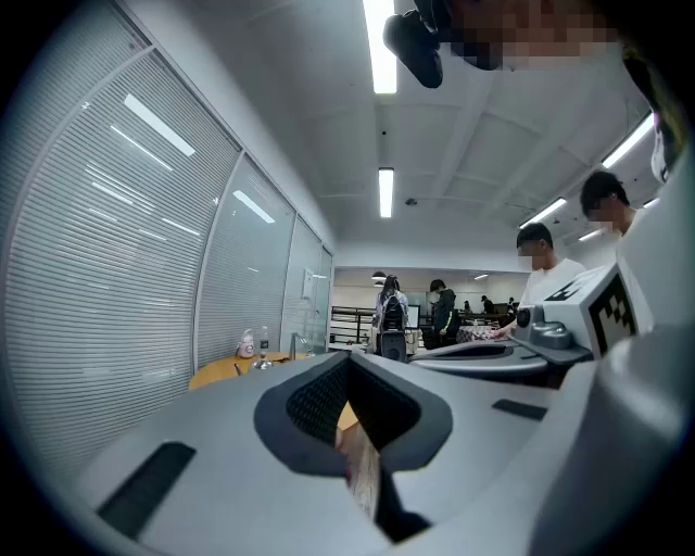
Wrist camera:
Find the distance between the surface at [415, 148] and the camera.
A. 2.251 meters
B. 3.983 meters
A
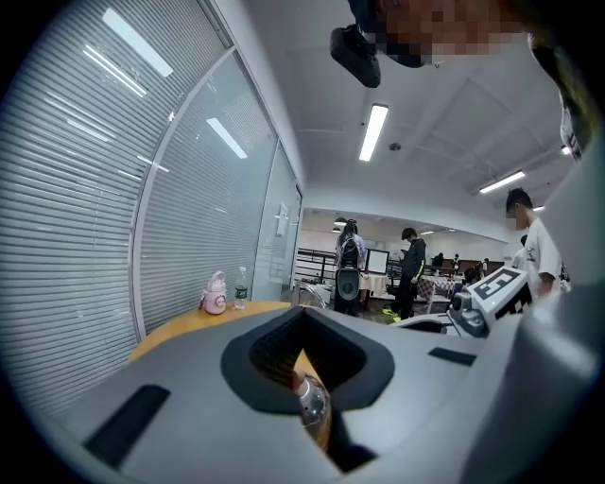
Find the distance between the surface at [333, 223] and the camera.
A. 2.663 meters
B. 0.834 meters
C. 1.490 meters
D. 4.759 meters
D
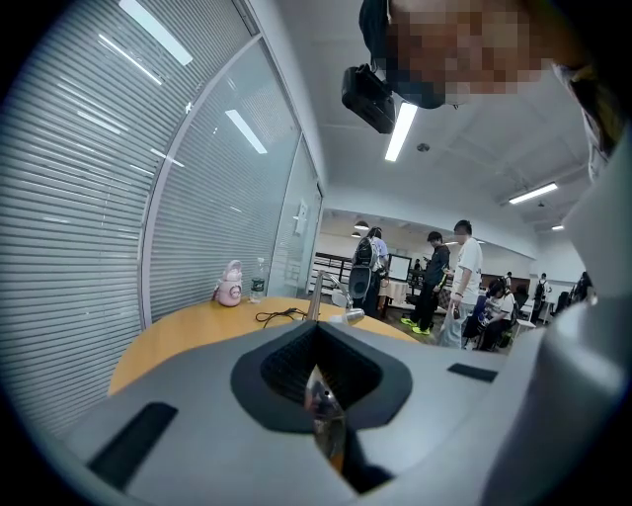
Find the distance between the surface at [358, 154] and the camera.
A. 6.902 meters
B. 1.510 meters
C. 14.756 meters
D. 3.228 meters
D
